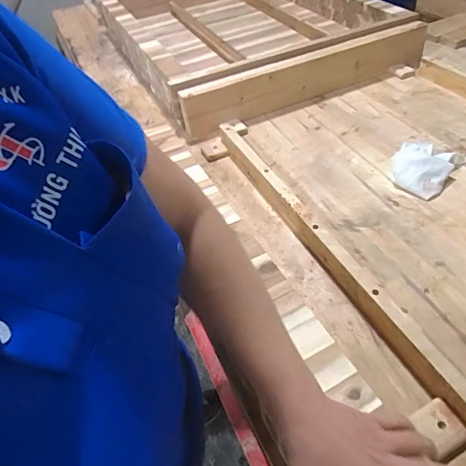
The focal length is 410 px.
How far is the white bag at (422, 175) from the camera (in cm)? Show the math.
Edge pixels: (392, 156), (445, 182)
Physical size ≈ 11.5 cm
Size in the image = sqrt((445 - 392)^2 + (182 - 156)^2) = 59 px
Distance from the camera = focal length * physical size / size in the image = 410 * 11.5 / 59 = 79.9 cm
